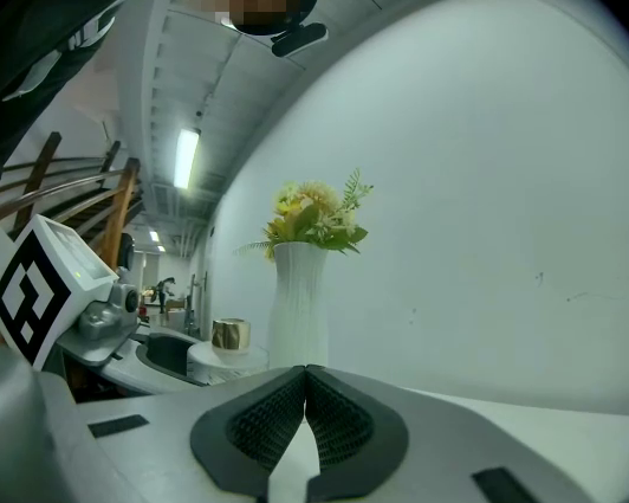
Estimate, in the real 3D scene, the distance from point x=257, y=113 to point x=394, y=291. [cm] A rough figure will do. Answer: 211 cm
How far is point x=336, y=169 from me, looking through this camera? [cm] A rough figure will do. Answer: 62 cm
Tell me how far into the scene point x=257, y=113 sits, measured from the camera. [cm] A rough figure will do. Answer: 159 cm
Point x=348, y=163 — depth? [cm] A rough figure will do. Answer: 57 cm
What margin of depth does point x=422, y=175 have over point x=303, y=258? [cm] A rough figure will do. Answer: 16 cm
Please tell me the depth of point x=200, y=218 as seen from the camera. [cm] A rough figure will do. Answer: 346 cm
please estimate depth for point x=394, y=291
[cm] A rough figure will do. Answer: 38 cm
